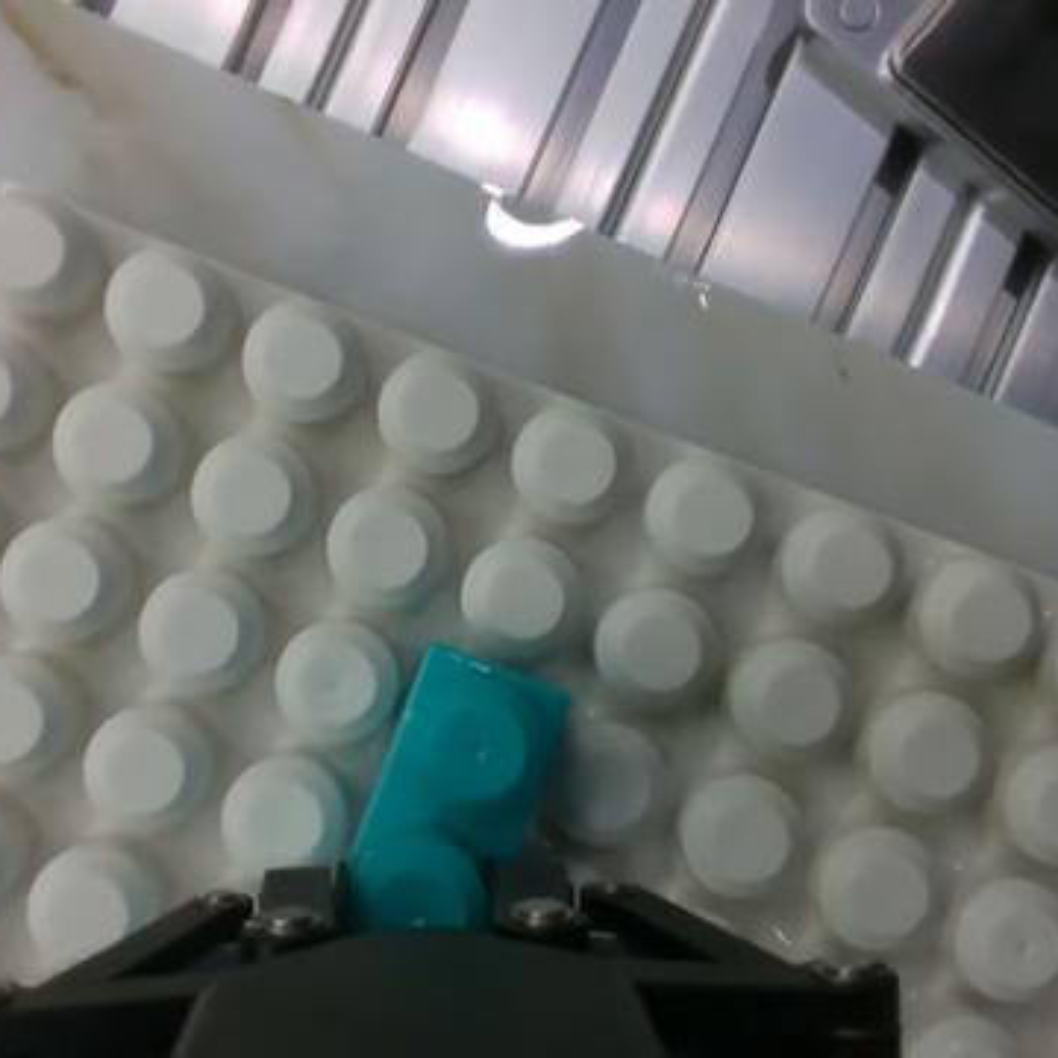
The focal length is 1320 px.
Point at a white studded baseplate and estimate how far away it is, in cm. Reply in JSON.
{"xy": [953, 777], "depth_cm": 29.2}
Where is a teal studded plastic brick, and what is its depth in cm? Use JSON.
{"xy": [483, 718], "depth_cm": 26.2}
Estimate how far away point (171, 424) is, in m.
0.294
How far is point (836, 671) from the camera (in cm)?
29.2
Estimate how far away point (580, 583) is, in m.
0.295
